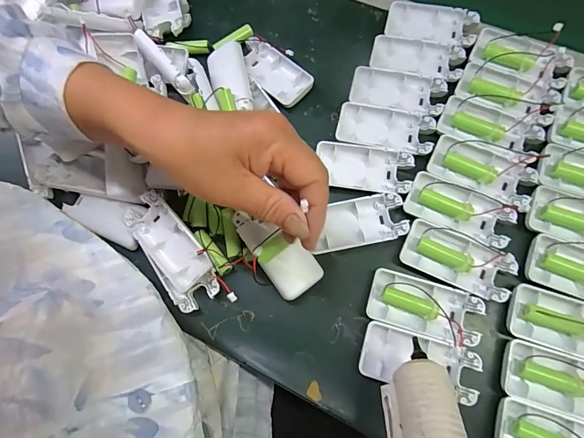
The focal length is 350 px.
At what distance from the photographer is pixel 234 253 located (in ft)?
1.108

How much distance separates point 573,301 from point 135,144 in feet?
1.198

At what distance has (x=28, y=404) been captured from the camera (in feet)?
0.557

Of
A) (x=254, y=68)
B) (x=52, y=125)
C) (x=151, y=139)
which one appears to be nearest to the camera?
(x=151, y=139)

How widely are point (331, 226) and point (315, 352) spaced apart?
11.8 cm

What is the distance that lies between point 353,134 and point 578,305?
25.3 centimetres

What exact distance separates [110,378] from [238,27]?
379 mm

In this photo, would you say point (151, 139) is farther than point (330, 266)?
No

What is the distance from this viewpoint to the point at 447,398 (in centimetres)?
23.6

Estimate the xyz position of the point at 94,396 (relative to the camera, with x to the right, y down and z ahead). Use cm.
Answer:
(-12.0, 10.8, 21.5)

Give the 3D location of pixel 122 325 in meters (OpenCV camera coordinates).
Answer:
(-0.115, 0.072, 0.241)

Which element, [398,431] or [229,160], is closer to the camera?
[229,160]

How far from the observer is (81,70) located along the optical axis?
0.793 ft

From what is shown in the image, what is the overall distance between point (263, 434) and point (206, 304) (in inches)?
6.41

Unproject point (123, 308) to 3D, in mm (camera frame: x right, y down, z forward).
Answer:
(-116, 62, 244)

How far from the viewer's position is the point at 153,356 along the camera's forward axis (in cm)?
24.1

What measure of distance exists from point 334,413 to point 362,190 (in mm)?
201

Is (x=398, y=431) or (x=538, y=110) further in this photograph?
(x=538, y=110)

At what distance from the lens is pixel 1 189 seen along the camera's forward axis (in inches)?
8.03

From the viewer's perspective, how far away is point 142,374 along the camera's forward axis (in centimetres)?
23.6

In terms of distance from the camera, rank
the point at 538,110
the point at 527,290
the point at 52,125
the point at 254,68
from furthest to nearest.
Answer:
the point at 254,68
the point at 538,110
the point at 527,290
the point at 52,125

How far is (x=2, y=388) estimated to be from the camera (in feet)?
0.540

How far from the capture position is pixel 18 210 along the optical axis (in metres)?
0.214
